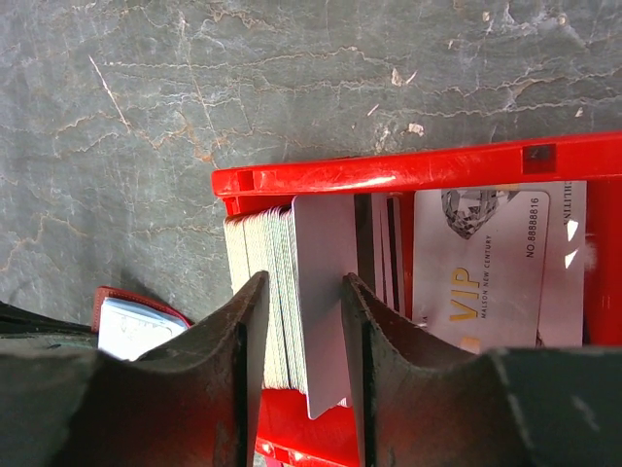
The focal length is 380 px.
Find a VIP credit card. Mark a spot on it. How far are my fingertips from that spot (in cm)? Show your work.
Where the fingertips would meet: pixel (303, 280), depth ≈ 14.9 cm
VIP credit card: pixel (480, 238), depth ≈ 16.2 cm
Forward = object depth − fingertip depth = 16.2 − 14.9 = 1.3 cm
Right of the fingertips ≈ 7.5 cm
Down from the fingertips ≈ -1.6 cm
Straight-line distance = √(forward² + right² + down²) = √(1.3² + 7.5² + (-1.6)²) = 7.8 cm
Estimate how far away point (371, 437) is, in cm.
7.7
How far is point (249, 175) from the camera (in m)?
0.14
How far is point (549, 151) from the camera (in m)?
0.08
